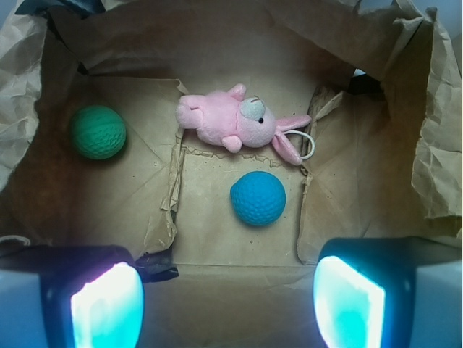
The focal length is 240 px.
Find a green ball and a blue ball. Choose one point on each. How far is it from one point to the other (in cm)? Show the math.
Green ball: at (98, 132), depth ≈ 17.0 cm
Blue ball: at (259, 198), depth ≈ 17.4 cm
Difference across the image ≈ 12.6 cm
Depth difference = 17.4 − 17.0 = 0.4 cm
Straight-line distance = √(difference across the image² + depth difference²) = √(12.6² + 0.4²) = 12.6 cm
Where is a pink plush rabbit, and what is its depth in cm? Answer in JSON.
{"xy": [236, 123], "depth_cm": 18.0}
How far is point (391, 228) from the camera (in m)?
0.183
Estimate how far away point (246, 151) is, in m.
0.206
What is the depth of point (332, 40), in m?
0.158
